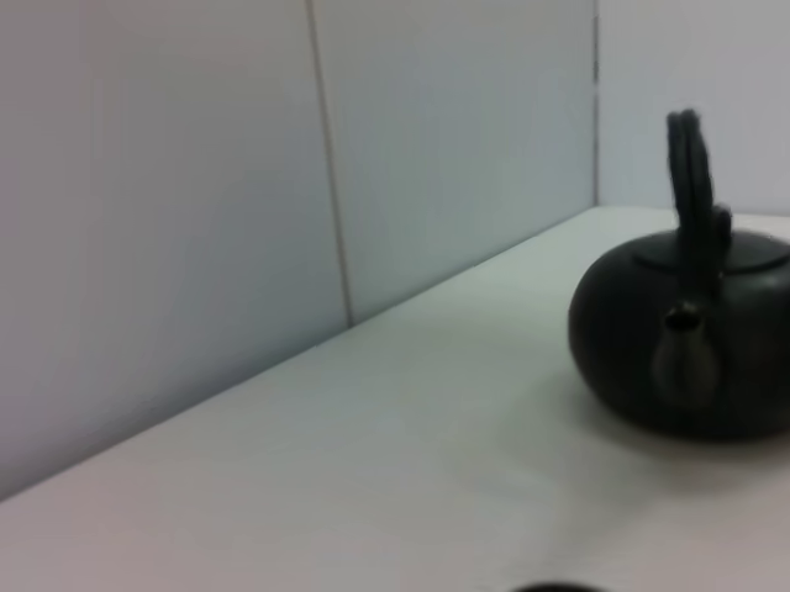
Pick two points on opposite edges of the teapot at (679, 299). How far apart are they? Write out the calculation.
Actual span ≈ 15.1 cm
Opposite edges: (679, 114), (679, 435)
Apparent span = 435 - 114 = 321 px
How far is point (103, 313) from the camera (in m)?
0.416
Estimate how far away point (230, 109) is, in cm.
45.1
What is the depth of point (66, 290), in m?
0.398
